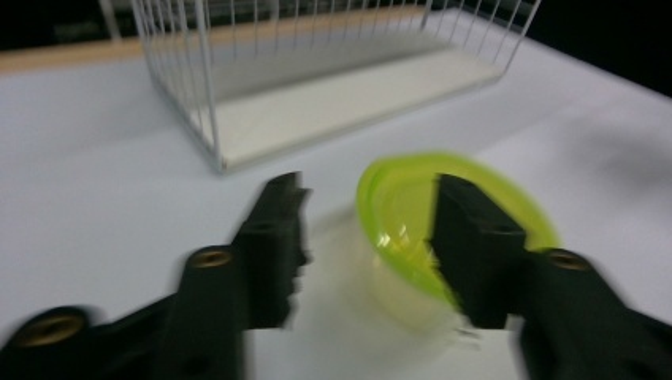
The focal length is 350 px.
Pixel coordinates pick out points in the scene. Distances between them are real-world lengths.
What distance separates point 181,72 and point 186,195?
0.16 meters

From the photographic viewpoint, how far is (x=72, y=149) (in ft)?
0.87

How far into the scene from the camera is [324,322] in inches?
7.63

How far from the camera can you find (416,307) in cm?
20.7

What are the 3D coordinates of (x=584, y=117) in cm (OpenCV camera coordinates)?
(30.3, -8.9, 41.7)

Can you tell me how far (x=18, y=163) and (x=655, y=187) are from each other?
1.791 feet

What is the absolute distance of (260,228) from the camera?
0.07 m

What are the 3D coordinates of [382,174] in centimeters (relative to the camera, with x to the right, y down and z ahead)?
(2.7, -0.9, 19.7)

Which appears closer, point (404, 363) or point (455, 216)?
point (455, 216)

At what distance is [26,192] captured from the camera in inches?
9.06

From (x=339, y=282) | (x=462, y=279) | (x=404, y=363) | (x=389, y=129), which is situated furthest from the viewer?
(x=389, y=129)

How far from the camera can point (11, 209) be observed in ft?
0.72

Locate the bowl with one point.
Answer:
[397,208]

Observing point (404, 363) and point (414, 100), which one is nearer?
point (404, 363)

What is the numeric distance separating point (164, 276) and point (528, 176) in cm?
30.9

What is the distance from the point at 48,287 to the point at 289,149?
18.0cm

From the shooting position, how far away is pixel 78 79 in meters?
0.33

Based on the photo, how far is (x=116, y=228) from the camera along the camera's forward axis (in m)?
0.22
